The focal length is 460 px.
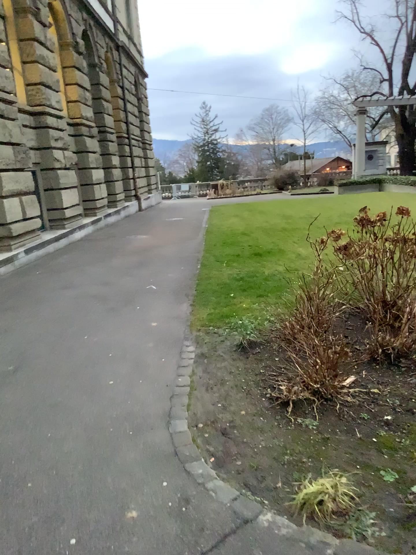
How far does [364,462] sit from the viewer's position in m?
2.38

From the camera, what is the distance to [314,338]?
10.9 ft

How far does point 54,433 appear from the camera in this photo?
9.48 ft

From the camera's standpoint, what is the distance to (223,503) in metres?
2.18

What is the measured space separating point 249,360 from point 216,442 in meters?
1.16

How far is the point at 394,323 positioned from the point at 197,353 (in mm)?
1655

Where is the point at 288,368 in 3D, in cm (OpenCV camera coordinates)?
(59, 71, 338)

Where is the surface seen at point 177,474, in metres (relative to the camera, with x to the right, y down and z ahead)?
(-0.15, 1.06, 2.41)

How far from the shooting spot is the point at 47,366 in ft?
12.9

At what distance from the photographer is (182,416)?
3004 mm

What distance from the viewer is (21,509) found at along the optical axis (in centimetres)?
222

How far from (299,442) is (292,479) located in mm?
303

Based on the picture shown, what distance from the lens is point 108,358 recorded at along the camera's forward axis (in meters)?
4.05

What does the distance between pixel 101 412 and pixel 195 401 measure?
2.08 ft

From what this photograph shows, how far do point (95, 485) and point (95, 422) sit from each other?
644 mm

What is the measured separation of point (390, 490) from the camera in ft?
7.11

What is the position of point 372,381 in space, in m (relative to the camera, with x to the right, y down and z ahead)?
(1.14, 0.76, 3.17)
